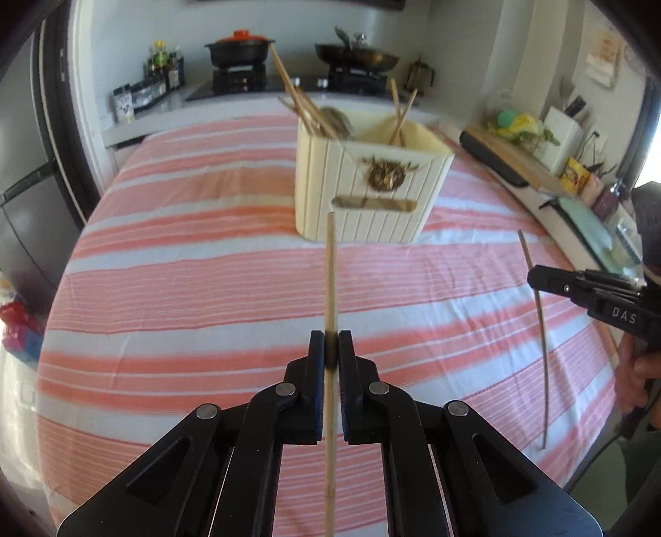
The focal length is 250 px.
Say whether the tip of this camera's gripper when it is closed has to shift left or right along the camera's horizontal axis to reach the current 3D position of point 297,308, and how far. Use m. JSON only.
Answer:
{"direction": "left", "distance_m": 0.028}

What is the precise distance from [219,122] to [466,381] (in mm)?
711

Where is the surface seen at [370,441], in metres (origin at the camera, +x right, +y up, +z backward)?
(0.012, -0.049, -0.062)

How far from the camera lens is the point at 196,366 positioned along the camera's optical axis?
0.18 meters

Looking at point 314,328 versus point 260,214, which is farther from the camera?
point 260,214

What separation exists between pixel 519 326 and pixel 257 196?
388mm

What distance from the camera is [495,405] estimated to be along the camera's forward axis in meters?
0.19

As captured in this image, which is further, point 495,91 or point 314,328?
point 495,91

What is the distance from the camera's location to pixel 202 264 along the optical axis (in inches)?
9.85

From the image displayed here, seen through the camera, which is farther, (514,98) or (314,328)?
(514,98)

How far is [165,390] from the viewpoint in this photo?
0.539ft

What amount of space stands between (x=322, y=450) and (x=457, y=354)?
0.509ft

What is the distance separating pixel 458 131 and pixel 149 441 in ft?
2.94

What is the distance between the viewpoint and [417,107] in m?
0.69

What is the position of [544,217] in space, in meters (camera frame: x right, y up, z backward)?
(0.469, 0.122, -0.395)

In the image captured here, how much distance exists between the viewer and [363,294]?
0.25 meters

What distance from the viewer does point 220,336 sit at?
0.673 feet

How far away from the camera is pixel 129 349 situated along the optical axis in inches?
6.99

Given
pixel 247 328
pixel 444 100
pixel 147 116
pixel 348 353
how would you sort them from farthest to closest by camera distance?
1. pixel 444 100
2. pixel 147 116
3. pixel 247 328
4. pixel 348 353

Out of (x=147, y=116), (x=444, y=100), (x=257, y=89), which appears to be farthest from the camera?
(x=444, y=100)

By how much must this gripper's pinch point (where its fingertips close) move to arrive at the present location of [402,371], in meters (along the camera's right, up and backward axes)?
(0.065, -0.051, -0.075)

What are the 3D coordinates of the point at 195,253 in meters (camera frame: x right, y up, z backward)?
(-0.149, 0.023, -0.258)

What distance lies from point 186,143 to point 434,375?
0.60 m

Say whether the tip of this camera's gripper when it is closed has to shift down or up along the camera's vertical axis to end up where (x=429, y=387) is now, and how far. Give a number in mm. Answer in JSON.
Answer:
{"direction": "down", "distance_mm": 66}

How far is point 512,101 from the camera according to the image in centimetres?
61.5

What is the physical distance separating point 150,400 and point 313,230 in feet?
0.78

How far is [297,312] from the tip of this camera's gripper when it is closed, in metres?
0.10
